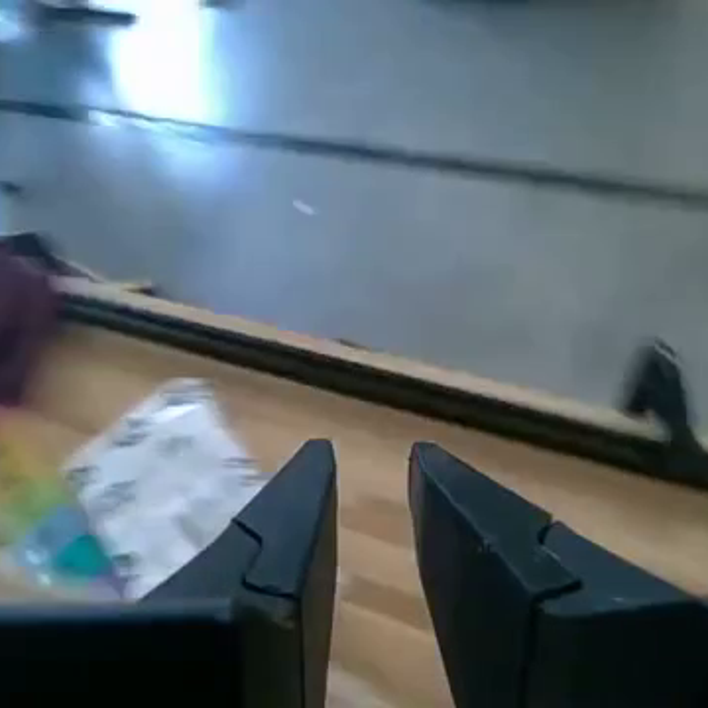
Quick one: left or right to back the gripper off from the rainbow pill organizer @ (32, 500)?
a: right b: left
a: right
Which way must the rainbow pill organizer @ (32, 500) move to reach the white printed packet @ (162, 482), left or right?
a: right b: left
a: right
